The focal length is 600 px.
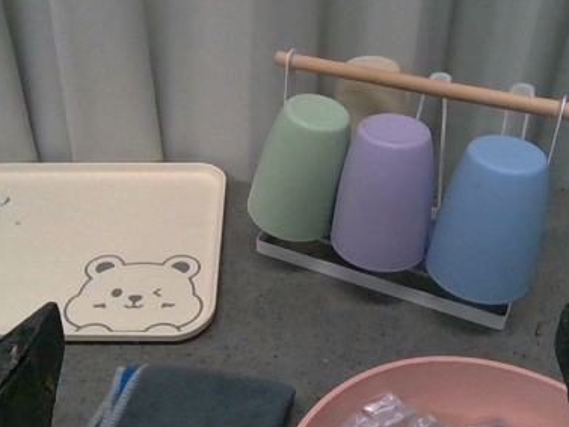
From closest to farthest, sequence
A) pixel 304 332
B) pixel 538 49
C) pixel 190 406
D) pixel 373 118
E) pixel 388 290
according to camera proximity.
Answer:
1. pixel 190 406
2. pixel 373 118
3. pixel 304 332
4. pixel 388 290
5. pixel 538 49

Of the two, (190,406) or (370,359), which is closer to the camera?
(190,406)

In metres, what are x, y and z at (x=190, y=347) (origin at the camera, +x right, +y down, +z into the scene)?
(-0.075, 0.106, 0.479)

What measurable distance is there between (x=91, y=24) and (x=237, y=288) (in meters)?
0.296

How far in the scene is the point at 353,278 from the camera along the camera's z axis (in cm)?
54.3

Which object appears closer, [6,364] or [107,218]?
[6,364]

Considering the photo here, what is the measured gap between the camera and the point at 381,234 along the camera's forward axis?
462 millimetres

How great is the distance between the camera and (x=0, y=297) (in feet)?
1.694

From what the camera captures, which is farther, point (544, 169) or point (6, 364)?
point (544, 169)

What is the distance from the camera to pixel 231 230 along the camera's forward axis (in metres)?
0.621

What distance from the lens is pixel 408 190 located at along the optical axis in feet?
1.454

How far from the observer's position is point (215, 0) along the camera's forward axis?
1.912 feet

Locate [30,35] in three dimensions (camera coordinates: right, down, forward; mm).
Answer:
(-267, -188, 608)

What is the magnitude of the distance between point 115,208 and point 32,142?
0.477 ft

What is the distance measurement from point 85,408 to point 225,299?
0.496 ft

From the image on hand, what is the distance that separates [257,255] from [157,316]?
12.3 centimetres

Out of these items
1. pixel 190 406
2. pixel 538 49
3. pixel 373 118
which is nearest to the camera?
pixel 190 406

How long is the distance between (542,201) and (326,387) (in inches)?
7.90

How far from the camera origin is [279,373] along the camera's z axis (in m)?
0.460

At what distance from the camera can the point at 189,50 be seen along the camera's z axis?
0.620 metres

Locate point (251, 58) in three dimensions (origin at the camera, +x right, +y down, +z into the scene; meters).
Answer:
(-0.034, -0.160, 0.610)

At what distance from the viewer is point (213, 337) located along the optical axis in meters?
0.489

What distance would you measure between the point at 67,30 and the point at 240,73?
179 millimetres
